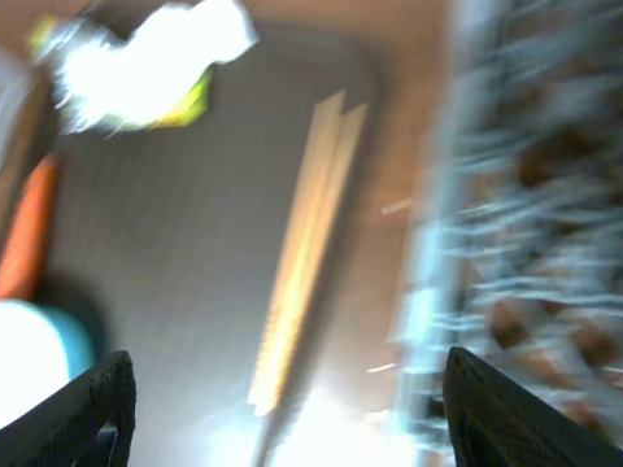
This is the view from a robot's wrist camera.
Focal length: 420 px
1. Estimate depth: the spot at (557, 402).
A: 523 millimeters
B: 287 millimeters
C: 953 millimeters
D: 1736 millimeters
B
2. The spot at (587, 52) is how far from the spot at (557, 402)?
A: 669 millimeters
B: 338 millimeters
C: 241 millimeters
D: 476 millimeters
C
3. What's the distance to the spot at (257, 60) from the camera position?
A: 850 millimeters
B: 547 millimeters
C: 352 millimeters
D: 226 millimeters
C
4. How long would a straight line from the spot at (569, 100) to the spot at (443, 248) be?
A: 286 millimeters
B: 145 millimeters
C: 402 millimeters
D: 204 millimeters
B
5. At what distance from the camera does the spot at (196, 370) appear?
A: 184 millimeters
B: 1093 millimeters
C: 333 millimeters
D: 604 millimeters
C
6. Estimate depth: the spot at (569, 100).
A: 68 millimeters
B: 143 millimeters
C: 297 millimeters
C
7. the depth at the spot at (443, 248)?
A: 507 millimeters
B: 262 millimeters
B
